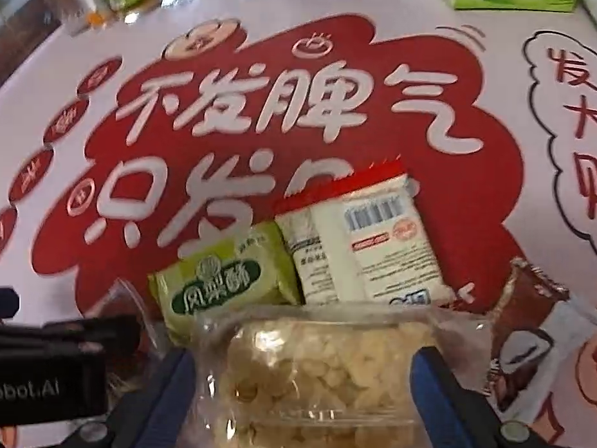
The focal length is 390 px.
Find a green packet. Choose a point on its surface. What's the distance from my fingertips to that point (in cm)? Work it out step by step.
Where the fingertips would meet: pixel (306, 358), depth ≈ 12.9 cm
Green packet: pixel (249, 269), depth ≈ 17.8 cm
Ahead = object depth - fingertip depth = 17.8 - 12.9 = 4.9 cm
Right of the fingertips ≈ -2.6 cm
Down from the fingertips ≈ -2.7 cm
Straight-line distance = √(ahead² + right² + down²) = √(4.9² + (-2.6)² + (-2.7)²) = 6.2 cm
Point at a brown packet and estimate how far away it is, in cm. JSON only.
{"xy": [538, 322], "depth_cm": 13.6}
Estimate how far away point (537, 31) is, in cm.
25.1
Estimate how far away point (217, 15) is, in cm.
35.6
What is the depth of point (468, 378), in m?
0.127
